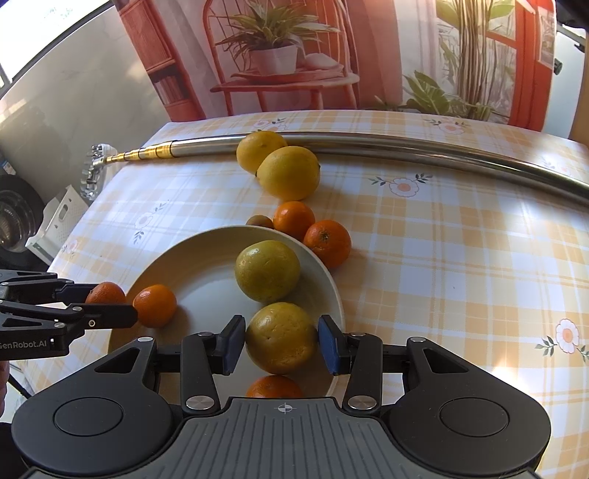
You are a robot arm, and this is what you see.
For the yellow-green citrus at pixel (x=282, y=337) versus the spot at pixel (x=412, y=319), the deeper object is the spot at pixel (x=412, y=319).
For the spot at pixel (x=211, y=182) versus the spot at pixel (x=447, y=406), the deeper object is the spot at pixel (x=211, y=182).
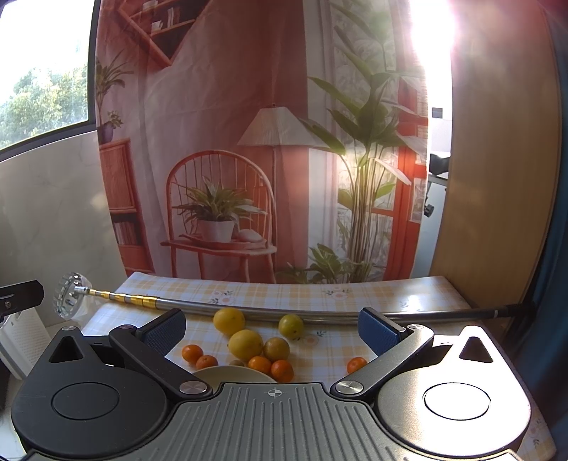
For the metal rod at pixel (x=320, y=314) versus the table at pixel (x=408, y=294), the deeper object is the table.
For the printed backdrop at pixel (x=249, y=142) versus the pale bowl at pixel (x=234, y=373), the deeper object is the printed backdrop.
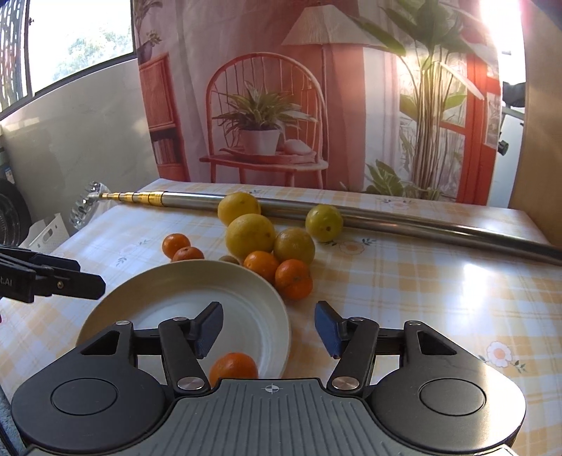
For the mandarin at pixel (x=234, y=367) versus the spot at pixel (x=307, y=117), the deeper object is the spot at pixel (x=307, y=117).
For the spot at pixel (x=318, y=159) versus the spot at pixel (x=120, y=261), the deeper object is the spot at pixel (x=318, y=159).
